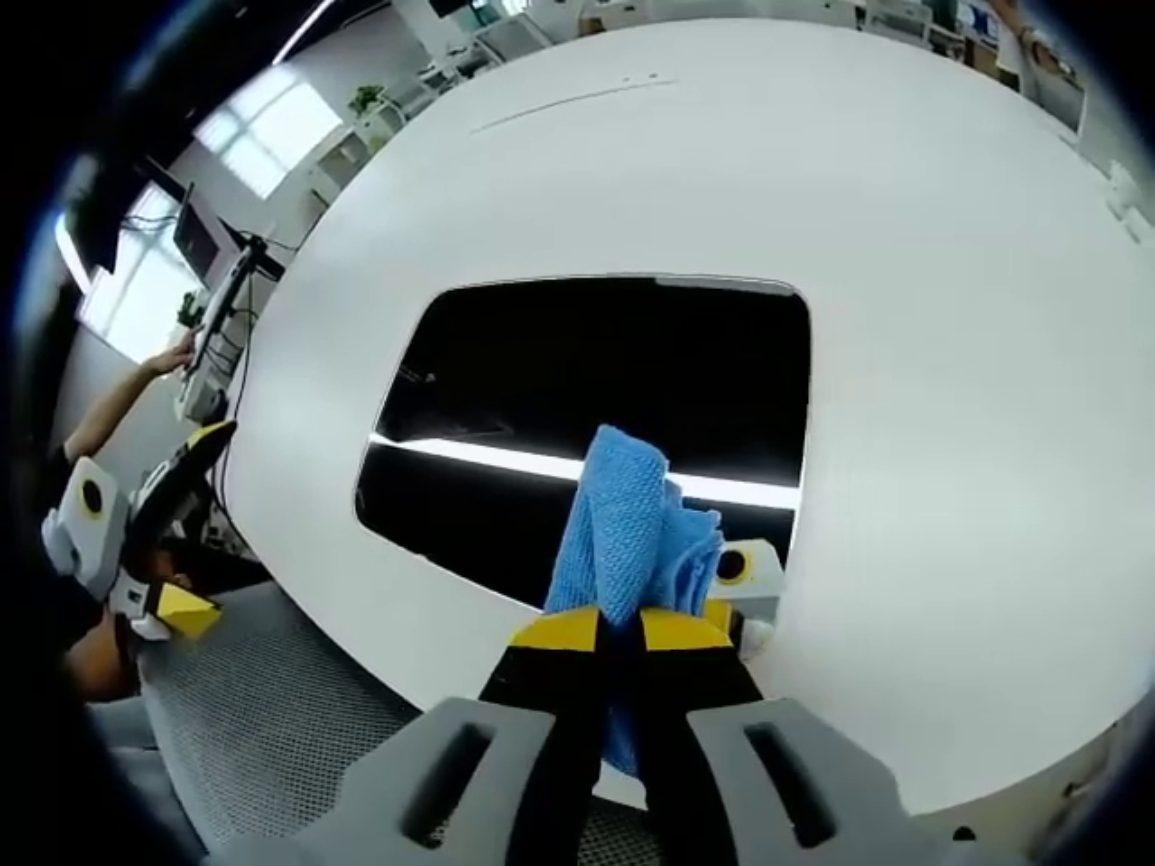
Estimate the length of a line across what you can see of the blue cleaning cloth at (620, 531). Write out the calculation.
Real size: about 4.7 cm
Endpoints: (568, 516), (717, 560)
Size in pixels = sqrt((717 - 568)^2 + (560 - 516)^2) = 155 px
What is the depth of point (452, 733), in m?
0.045
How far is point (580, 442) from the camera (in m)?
0.153
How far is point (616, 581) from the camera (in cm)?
9.4
